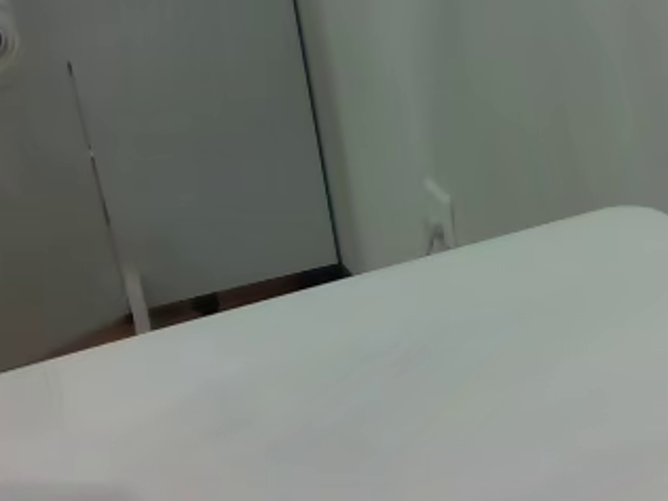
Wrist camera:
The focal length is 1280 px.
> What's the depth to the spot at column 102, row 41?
about 82.8 inches
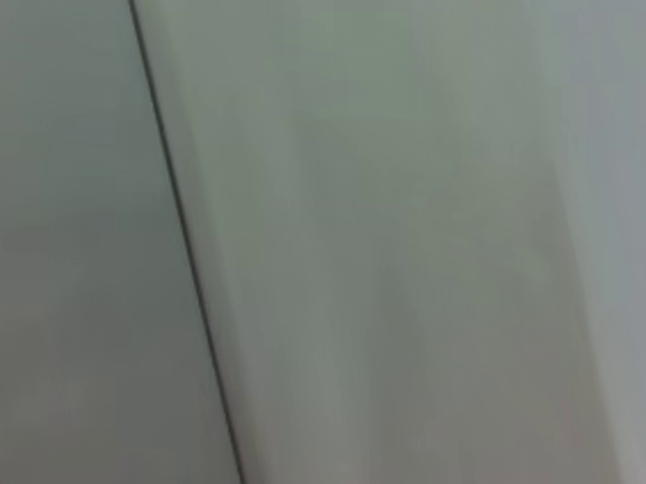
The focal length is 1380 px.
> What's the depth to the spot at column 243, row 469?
about 89.1 inches
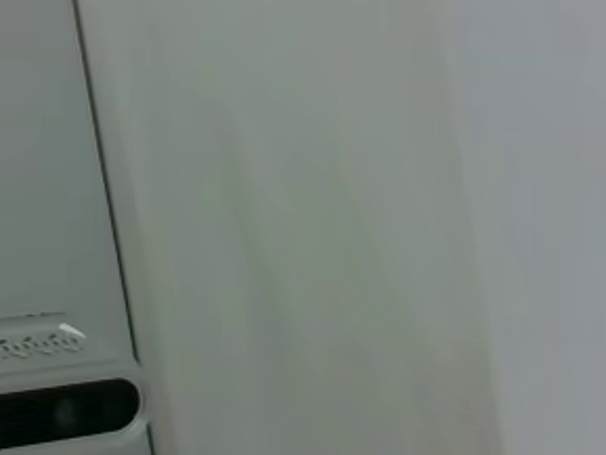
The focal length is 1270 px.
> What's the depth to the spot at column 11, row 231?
about 83.0 inches
